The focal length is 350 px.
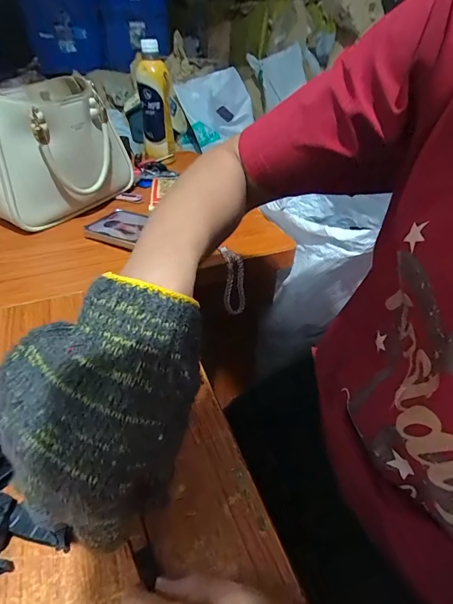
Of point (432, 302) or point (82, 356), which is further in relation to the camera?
point (432, 302)

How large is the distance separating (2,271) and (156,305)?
1.211 ft

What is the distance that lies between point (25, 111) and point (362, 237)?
1.469 ft

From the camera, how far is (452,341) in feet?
0.572

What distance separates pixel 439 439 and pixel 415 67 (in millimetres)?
199

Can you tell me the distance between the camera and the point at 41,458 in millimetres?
141

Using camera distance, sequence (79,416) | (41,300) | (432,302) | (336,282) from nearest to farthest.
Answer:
(79,416), (432,302), (41,300), (336,282)

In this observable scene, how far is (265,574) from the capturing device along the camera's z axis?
20.8 cm

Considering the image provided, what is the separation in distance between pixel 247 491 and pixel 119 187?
527mm

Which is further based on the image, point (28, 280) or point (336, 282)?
point (336, 282)

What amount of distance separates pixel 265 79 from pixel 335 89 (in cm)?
221.0

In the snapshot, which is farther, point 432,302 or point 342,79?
point 342,79

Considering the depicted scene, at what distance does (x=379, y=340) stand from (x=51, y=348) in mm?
254

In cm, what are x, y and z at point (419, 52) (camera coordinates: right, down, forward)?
(10.2, -13.2, 18.7)

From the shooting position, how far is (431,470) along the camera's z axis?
195mm

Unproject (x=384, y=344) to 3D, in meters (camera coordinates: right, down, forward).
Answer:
(0.131, 0.035, 0.294)

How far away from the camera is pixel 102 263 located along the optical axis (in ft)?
1.508

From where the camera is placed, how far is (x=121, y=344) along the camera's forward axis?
158mm

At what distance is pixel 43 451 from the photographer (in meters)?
0.143

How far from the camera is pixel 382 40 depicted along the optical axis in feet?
0.685

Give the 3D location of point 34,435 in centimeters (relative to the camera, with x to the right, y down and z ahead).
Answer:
(-8.0, 5.5, 14.6)

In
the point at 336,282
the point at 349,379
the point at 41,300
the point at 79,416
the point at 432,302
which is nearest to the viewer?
the point at 79,416

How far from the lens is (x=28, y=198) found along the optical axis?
0.483 meters
